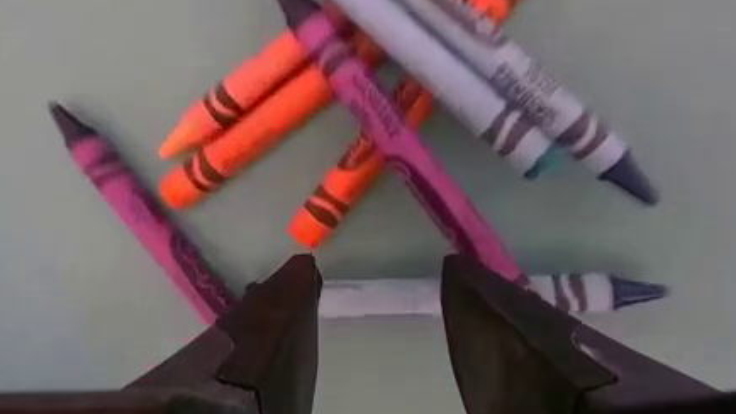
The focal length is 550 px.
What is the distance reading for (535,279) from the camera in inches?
4.90

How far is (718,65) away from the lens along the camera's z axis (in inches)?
4.60

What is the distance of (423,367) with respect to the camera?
5.29 inches

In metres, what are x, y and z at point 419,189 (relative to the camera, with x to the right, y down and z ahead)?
(0.010, -0.004, 0.115)

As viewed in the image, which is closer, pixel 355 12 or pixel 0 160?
pixel 355 12

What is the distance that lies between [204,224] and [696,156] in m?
0.111

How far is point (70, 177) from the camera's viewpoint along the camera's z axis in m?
0.134

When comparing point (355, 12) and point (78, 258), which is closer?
point (355, 12)

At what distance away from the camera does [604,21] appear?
0.117 metres

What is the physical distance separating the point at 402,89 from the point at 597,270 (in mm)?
60

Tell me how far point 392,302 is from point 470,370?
0.036 meters

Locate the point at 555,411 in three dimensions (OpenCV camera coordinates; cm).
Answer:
(2.1, 2.3, 6.5)

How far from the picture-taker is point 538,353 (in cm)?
6.9

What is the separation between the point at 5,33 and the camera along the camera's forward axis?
0.129m

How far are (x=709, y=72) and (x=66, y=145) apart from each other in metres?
0.144

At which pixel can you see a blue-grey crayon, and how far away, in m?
[579, 290], 0.122 m

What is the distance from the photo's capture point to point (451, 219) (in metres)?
0.116
